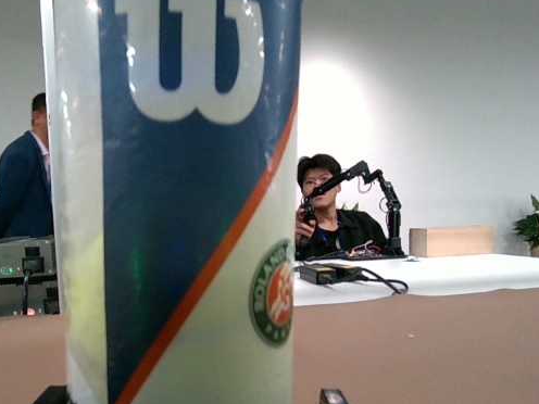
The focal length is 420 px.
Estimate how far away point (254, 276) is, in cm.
10.9
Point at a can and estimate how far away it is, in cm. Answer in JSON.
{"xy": [172, 84], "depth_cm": 9.7}
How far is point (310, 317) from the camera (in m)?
0.556
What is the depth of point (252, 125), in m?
0.103
